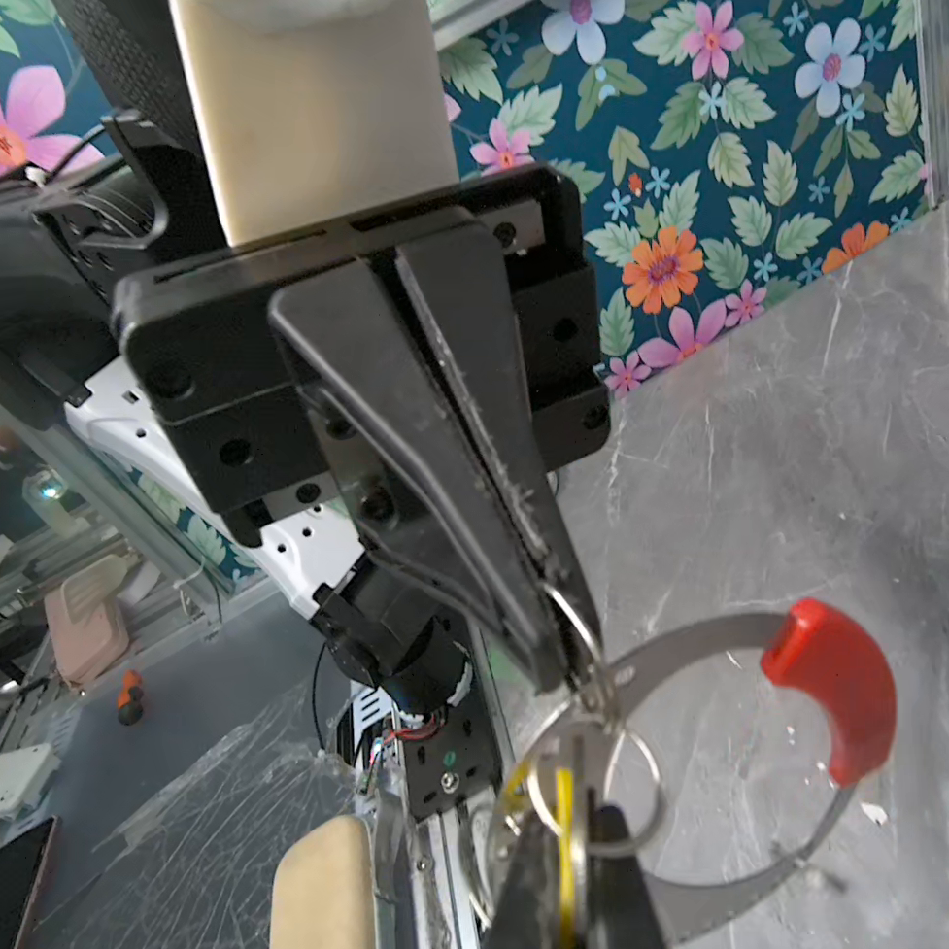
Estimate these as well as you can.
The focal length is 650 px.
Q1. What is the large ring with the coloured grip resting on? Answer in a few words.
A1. The scratched grey surface

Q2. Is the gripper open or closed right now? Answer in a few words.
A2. Closed, or nearly so

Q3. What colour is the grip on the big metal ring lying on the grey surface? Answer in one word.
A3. Red

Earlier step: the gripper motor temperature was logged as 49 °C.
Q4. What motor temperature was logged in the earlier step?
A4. The gripper motor temperature was logged as 49 °C.

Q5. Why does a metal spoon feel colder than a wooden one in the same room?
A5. Metal conducts heat away from your hand faster than wood does.

Q6. For the hand to aim right at the spot seen at (563, 799), up or down according to its camera? Use a full sentence.
A6. In image space, the end effector points at the spot seen at (563, 799) after moving up.

